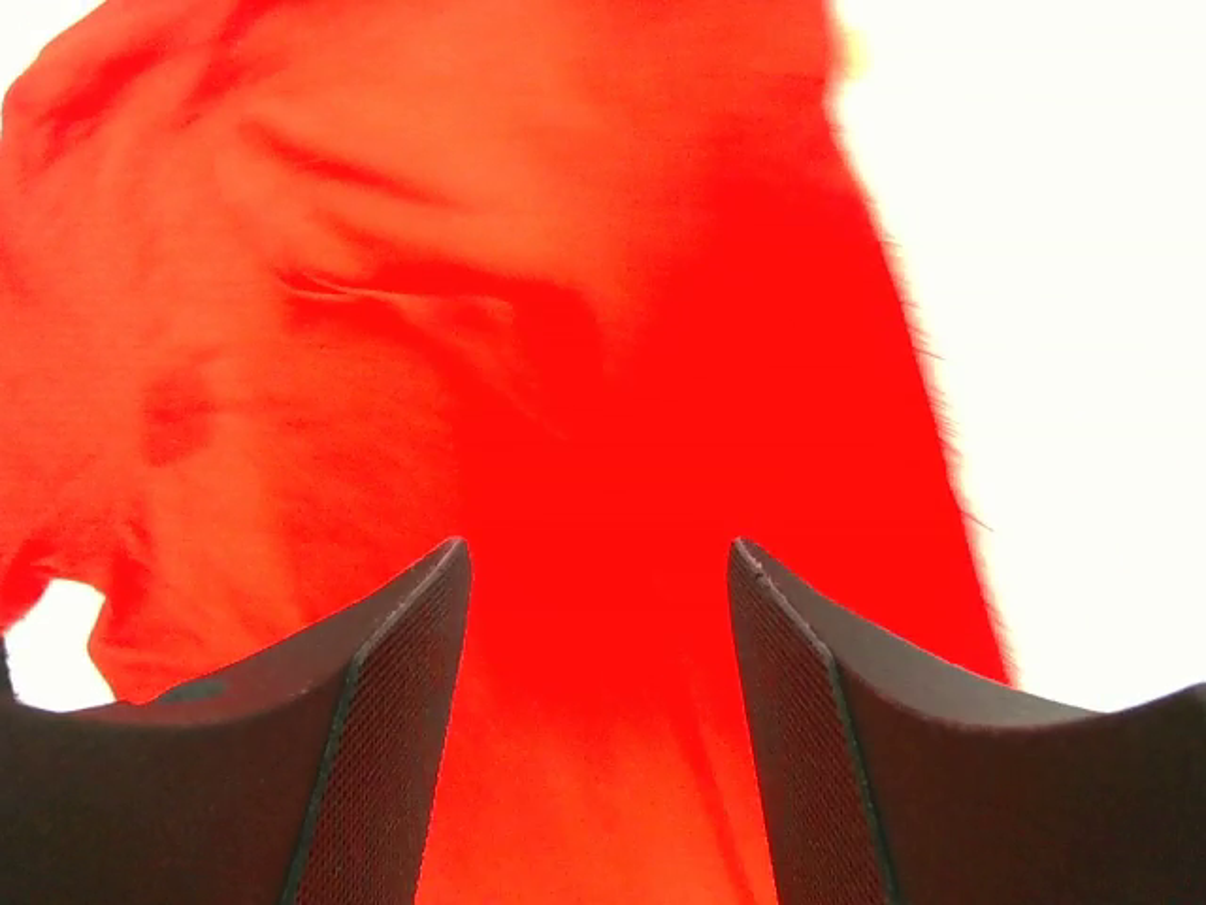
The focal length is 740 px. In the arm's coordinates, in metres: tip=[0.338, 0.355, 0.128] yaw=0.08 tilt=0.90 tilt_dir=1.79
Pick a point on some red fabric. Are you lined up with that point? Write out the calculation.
Red fabric: at (374, 278)
Going straight down, the gripper lands at: (655, 523)
Offset right in the picture ≈ -0.104 m
Offset up in the picture ≈ 0.090 m
Picture right, in the arm's axes = (cos(yaw), sin(yaw)) = (cos(0.08), sin(0.08)) = (0.997, 0.080)
Picture up, in the arm's axes = (-sin(yaw), cos(yaw)) = (-0.080, 0.997)
Move = offset right × picture right + offset up × picture up = -0.104 × (0.997, 0.080) + 0.090 × (-0.080, 0.997) = (-0.111, 0.081) m
Target = tip + move = (0.338, 0.355) + (-0.111, 0.081) = (0.227, 0.436) m
Length of the move = √((-0.111)² + 0.081²) = 0.137 m
Lined up (within 0.02 m)? 0.137 ≥ 0.02, so no
